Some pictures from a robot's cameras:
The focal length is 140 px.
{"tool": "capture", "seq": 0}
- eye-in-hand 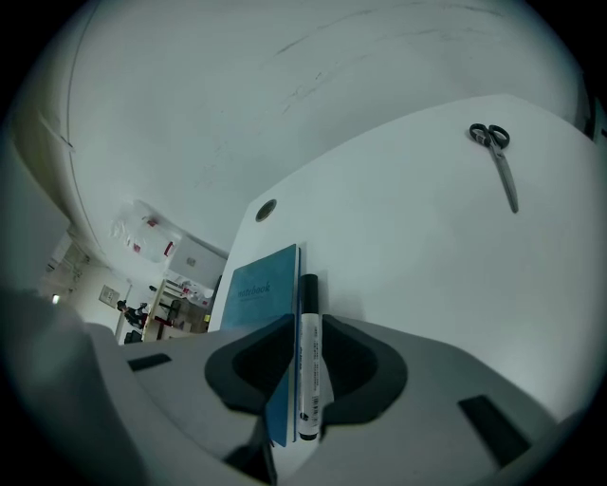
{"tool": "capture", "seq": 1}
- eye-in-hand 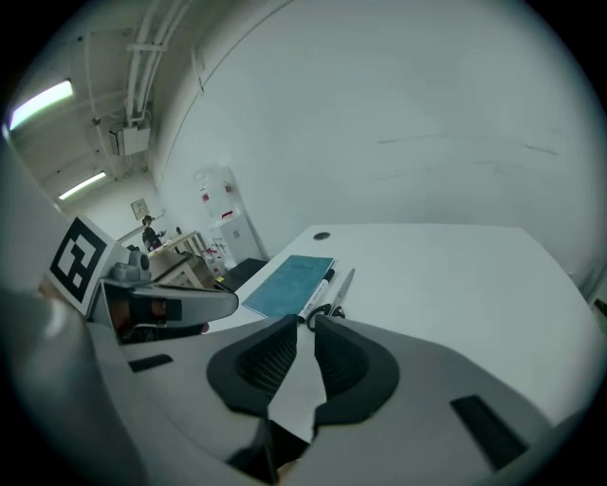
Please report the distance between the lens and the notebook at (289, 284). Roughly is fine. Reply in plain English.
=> The depth of the notebook at (289, 284) is 33 cm.
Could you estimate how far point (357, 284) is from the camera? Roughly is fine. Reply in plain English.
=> The distance from the camera to point (357, 284) is 29 cm.
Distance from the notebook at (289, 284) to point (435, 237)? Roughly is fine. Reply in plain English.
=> Point (435, 237) and the notebook at (289, 284) sit about 44 cm from each other.
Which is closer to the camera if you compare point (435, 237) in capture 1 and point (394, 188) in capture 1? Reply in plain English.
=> Of the two, point (435, 237) in capture 1 and point (394, 188) in capture 1, the one nearest the camera is point (435, 237) in capture 1.
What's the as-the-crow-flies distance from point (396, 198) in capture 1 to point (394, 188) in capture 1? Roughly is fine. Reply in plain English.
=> The estimated distance from point (394, 188) in capture 1 to point (396, 198) in capture 1 is 5 cm.
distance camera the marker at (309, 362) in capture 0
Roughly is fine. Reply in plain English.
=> Relative to the camera, the marker at (309, 362) in capture 0 sits at a depth of 10 cm.
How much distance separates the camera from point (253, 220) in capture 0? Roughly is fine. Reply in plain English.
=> The camera is separated from point (253, 220) in capture 0 by 34 cm.
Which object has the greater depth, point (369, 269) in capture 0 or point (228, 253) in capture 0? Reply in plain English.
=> Comparing how far point (369, 269) in capture 0 and point (228, 253) in capture 0 are from the camera, the farther is point (228, 253) in capture 0.
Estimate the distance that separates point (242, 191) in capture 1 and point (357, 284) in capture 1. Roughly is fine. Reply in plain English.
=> The straight-line distance between point (242, 191) in capture 1 and point (357, 284) in capture 1 is 118 cm.
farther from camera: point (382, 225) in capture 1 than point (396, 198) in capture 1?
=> No
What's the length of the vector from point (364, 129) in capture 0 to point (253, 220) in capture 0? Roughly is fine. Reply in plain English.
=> From point (364, 129) in capture 0 to point (253, 220) in capture 0 it is 47 cm.
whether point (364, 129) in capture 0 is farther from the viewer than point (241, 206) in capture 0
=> No
